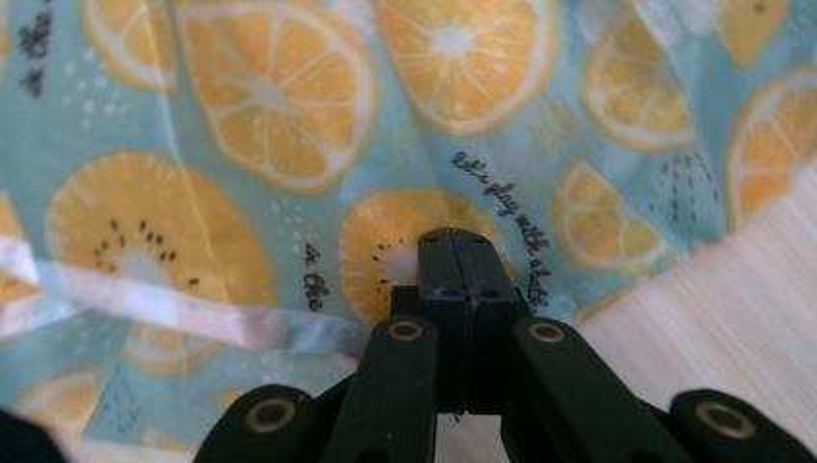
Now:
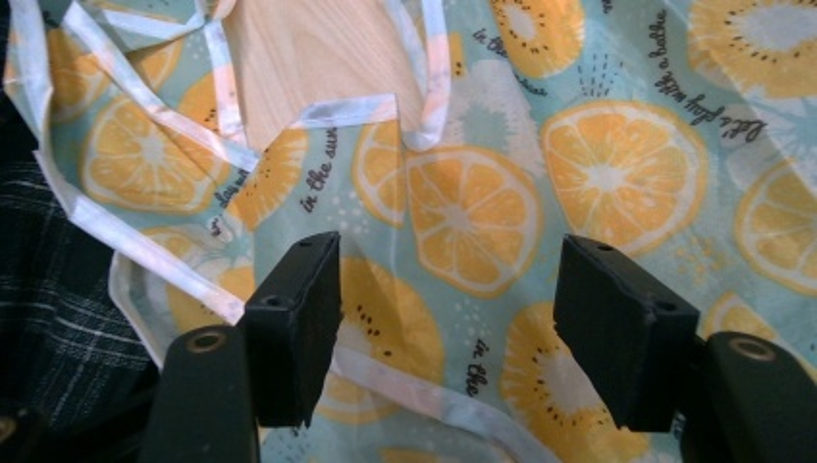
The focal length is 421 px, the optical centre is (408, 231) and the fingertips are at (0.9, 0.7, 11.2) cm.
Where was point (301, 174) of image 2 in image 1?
[11, 36]
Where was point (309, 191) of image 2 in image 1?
[29, 62]
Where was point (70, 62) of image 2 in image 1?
out of view
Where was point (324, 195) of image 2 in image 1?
[52, 64]
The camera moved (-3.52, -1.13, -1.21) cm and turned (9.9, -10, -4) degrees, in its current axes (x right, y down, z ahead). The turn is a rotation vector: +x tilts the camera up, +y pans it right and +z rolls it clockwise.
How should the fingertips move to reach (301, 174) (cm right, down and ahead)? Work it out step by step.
Same point in image 1: (11, 36)
Lens distortion: small
Without the rotation = (11, 36) rotated by (-9.9, 10, 4) degrees = (158, 117)
Shift in x = 158 - 301 = -143 px
Pixels from centre = 158 - 408 = -250 px
Depth = (focal length * move right - pixels from centre * move ahead) / shift = (421 * (-3.52) - (-250) * (-1.21)) / (-143) = (-1481.92 - 302.5) / (-143) = -1784.42 / (-143) = 12.5 cm
Right of the camera = (x - centre x) * depth / focal length = (301 - 408) * 12.5 / 421 = -3.2 cm
Down from the camera = (y - centre y) * depth / focal length = (174 - 231) * 12.5 / 421 = -1.7 cm
From the fingertips = (right, down, depth) - fingertips = (-3.2, -1.7, 12.5) - (0.9, 0.7, 11.2) = (-4.1, -2.4, 1.3) cm
Between the fingers? no
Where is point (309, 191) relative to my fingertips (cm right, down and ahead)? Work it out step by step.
Same point in image 1: (29, 62)
Lens distortion: small
Without the rotation = (29, 62) rotated by (-9.9, 10, 4) degrees = (167, 137)
Shift in x = 167 - 309 = -142 px
Pixels from centre = 167 - 408 = -241 px
Depth = (focal length * move right - pixels from centre * move ahead) / shift = (421 * (-3.52) - (-241) * (-1.21)) / (-142) = (-1481.92 - 291.61) / (-142) = -1773.53 / (-142) = 12.5 cm
Right of the camera = (x - centre x) * depth / focal length = (309 - 408) * 12.5 / 421 = -2.9 cm
Down from the camera = (y - centre y) * depth / focal length = (191 - 231) * 12.5 / 421 = -1.2 cm
From the fingertips = (right, down, depth) - fingertips = (-2.9, -1.2, 12.5) - (0.9, 0.7, 11.2) = (-3.8, -1.9, 1.3) cm
Between the fingers? no
